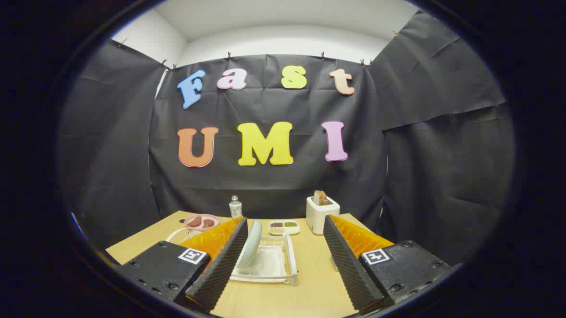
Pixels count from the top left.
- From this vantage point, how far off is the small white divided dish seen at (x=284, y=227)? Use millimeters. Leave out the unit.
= 698
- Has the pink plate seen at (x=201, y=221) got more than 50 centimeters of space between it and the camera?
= yes
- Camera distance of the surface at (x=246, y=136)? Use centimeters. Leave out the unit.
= 95.4
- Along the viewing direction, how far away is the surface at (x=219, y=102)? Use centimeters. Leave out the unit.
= 94.4
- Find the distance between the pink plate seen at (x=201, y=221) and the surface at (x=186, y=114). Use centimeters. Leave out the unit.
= 83.5
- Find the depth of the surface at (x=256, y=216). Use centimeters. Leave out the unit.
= 92.5
